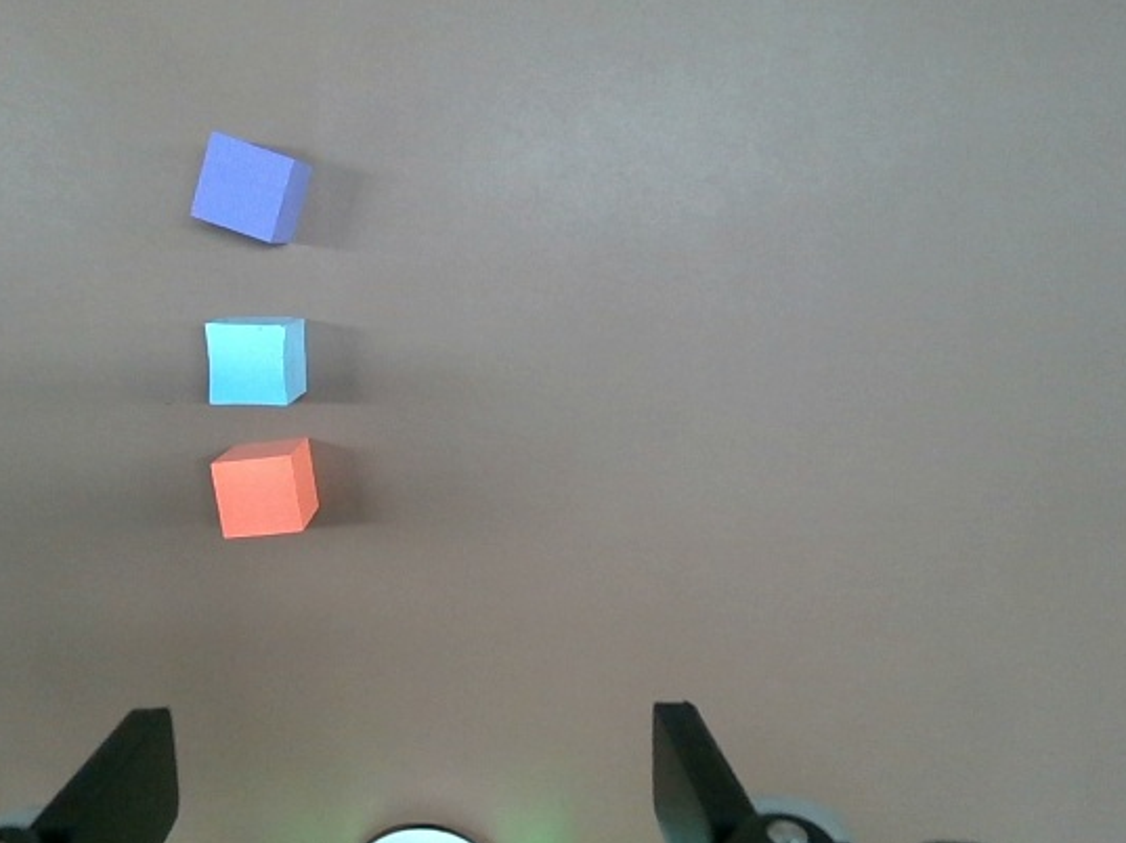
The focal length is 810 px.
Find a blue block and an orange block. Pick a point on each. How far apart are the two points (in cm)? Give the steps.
Blue block: pixel (250, 187), depth ≈ 56.8 cm
Orange block: pixel (265, 481), depth ≈ 61.5 cm
Difference in the image plane ≈ 20.9 cm
Depth difference = 61.5 - 56.8 = 4.7 cm
Total distance = √(difference in the image plane² + depth difference²) = √(20.9² + 4.7²) = 21.4 cm
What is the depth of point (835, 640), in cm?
70.3
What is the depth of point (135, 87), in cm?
61.8
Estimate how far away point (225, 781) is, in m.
0.76
